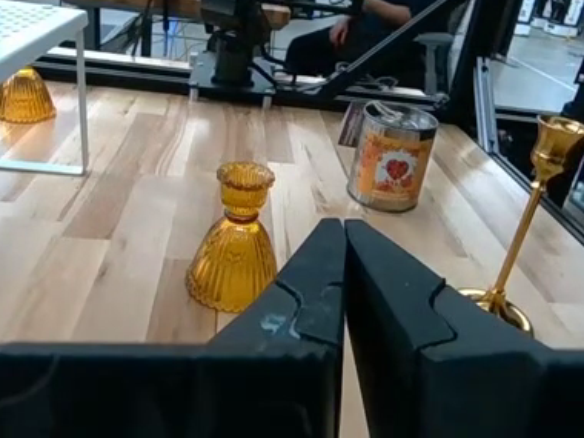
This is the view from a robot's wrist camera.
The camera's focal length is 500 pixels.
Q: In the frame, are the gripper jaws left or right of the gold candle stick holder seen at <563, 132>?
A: left
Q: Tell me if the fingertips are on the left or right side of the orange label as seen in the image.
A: left
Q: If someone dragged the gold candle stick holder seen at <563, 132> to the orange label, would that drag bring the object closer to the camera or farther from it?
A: farther
